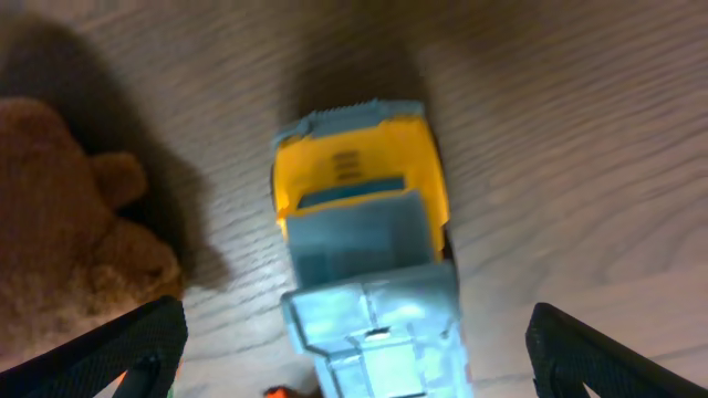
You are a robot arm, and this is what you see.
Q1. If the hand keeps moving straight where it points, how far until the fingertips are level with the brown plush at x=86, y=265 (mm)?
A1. 30

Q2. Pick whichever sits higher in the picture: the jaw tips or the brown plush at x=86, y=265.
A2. the brown plush at x=86, y=265

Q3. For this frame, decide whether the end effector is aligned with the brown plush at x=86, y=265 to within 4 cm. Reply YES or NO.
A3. NO

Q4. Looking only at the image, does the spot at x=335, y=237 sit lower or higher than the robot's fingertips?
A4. higher

